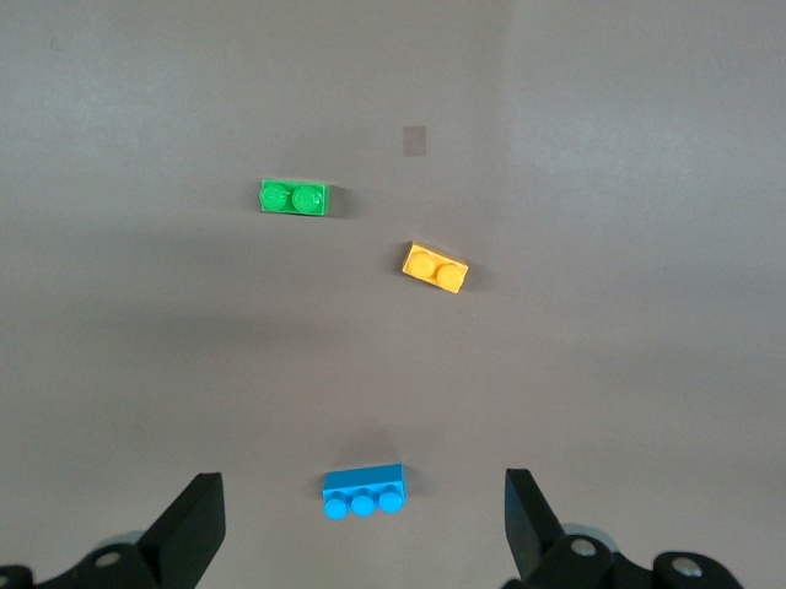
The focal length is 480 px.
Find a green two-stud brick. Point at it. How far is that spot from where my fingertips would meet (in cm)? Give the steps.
Where the fingertips would meet: pixel (366, 479), depth: about 16.4 cm
Green two-stud brick: pixel (292, 196), depth: about 46.4 cm
Forward = object depth - fingertip depth = 46.4 - 16.4 = 30.0 cm
Right of the fingertips: about -9.1 cm
Down from the fingertips: about -16.3 cm
Straight-line distance = sqrt(forward^2 + right^2 + down^2) = sqrt(30.0^2 + (-9.1)^2 + (-16.3)^2) = 35.3 cm
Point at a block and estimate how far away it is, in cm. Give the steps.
Position in the image: (359, 491)
Edges: (324, 497), (404, 487)
Size in the image = sqrt((404 - 324)^2 + (497 - 487)^2) = 81 px
Actual size: about 9.4 cm
Distance = focal length * actual size / size in the image = 480 * 9.4 / 81 = 55.7 cm
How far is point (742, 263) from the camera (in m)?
0.529
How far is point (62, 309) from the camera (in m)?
0.541
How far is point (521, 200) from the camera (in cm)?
51.3
